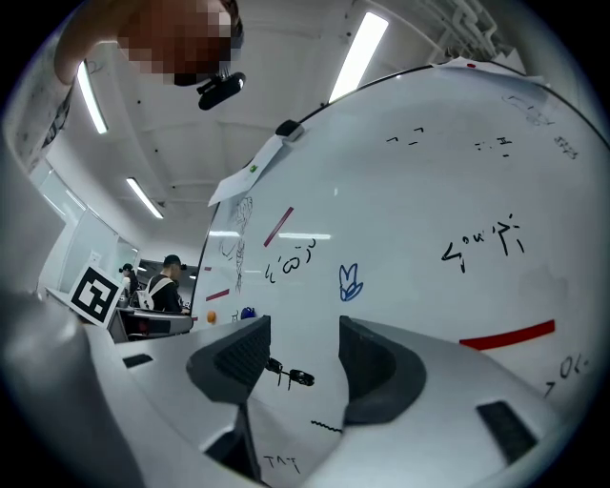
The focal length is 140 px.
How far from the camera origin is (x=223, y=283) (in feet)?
0.935

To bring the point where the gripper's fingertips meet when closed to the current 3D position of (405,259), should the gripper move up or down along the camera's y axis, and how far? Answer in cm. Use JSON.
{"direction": "up", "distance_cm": 4.0}

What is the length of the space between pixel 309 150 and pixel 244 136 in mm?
2626

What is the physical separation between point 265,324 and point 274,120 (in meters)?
2.703

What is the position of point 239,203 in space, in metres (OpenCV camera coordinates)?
(-0.194, -0.123, 0.395)

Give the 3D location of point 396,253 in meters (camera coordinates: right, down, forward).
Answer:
(0.084, 0.007, 0.120)

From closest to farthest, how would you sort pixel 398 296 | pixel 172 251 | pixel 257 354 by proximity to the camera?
pixel 257 354 → pixel 398 296 → pixel 172 251

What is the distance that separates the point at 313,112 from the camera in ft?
1.196

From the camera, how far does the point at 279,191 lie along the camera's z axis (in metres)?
0.280

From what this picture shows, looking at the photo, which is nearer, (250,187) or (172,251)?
(250,187)

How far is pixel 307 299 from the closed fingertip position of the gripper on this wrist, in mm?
52

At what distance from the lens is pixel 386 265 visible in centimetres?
12.1

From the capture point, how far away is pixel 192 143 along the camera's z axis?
1877 mm

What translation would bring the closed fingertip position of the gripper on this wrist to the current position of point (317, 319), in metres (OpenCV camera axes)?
(0.020, 0.025, 0.034)

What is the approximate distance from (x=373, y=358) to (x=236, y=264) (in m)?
0.280

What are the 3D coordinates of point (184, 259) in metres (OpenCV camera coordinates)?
(-3.447, 0.419, 3.379)

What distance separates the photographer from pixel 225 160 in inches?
92.80

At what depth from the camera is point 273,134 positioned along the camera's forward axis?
80.41 inches

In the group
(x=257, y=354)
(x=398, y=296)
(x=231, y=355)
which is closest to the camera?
(x=231, y=355)

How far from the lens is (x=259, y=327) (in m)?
0.091

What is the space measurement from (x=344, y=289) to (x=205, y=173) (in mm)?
3563

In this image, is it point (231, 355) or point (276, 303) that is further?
point (276, 303)

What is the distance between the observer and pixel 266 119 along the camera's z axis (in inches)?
70.96

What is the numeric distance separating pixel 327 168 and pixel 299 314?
0.221 m

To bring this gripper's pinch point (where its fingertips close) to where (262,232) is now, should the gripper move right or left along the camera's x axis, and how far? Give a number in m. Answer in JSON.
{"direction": "left", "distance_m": 0.073}

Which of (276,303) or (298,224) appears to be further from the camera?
(298,224)

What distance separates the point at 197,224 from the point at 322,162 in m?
4.592
